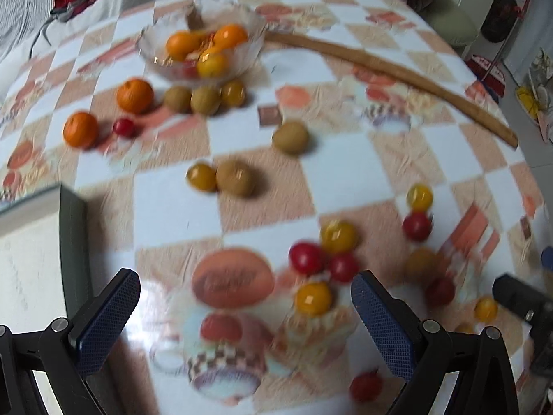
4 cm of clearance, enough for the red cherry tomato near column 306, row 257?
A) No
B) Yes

B

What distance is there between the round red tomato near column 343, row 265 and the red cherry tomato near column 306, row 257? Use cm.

2.4 cm

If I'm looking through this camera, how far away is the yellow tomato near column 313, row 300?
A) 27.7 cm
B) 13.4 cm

B

